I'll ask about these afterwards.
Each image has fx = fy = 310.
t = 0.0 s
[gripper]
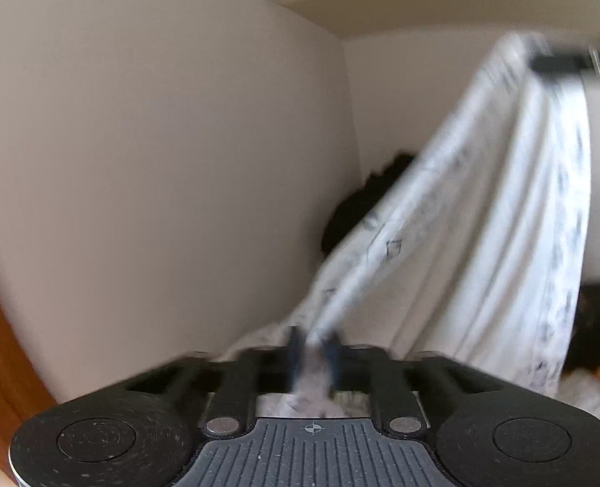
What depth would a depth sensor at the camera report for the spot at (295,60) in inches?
14.3
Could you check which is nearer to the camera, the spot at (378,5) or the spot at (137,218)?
spot at (137,218)
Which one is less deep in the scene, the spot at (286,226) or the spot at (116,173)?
spot at (116,173)
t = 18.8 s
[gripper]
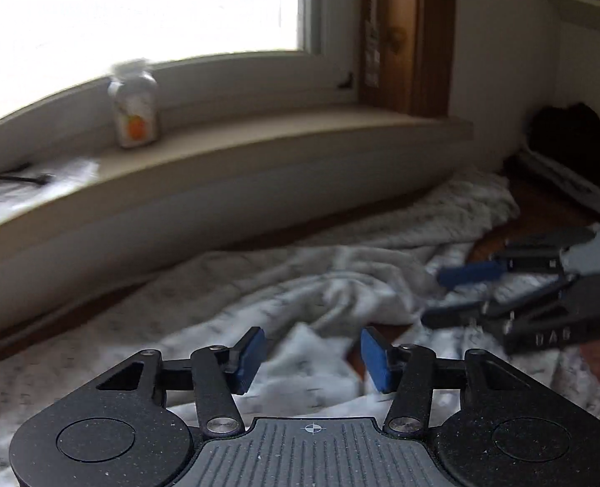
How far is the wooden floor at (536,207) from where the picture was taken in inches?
16.0
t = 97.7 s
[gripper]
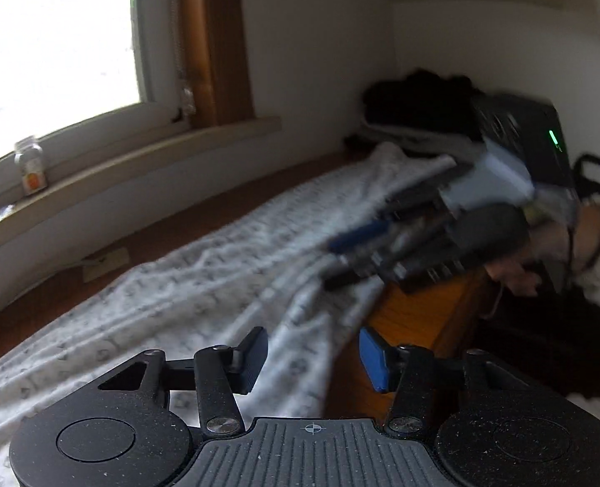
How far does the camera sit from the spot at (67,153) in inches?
15.2
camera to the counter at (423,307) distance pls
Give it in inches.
8.9
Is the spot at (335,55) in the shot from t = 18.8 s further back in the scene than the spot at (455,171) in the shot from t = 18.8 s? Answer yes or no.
No.
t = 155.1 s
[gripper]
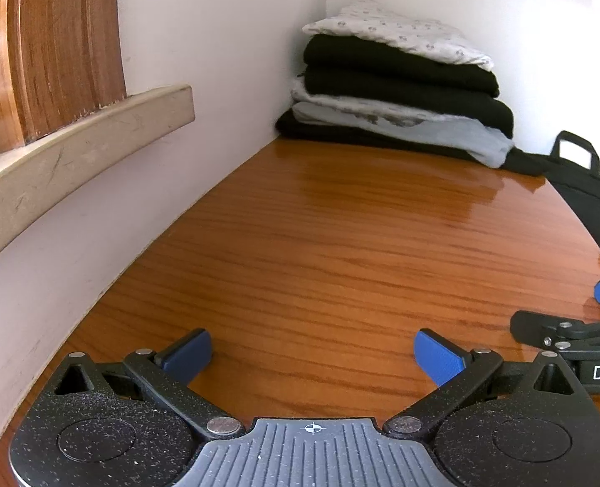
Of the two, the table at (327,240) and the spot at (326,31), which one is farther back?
spot at (326,31)
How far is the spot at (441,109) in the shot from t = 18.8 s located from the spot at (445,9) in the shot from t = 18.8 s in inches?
5.7
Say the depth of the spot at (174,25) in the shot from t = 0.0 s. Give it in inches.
8.1
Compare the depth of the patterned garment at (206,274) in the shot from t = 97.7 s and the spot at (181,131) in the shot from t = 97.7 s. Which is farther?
spot at (181,131) in the shot from t = 97.7 s
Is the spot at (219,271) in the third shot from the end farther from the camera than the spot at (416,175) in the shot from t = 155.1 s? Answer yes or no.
No.
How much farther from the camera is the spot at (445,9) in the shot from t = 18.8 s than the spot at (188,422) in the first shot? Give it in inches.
8.7
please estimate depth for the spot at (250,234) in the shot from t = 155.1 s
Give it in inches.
9.5
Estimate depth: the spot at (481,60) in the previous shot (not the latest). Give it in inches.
25.7
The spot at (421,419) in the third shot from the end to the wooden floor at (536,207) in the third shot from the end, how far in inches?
20.3
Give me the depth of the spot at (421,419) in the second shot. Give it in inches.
2.3
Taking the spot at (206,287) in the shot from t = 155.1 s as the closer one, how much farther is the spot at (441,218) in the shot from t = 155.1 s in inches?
2.4
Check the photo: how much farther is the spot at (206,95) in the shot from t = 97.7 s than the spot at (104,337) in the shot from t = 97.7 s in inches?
11.1
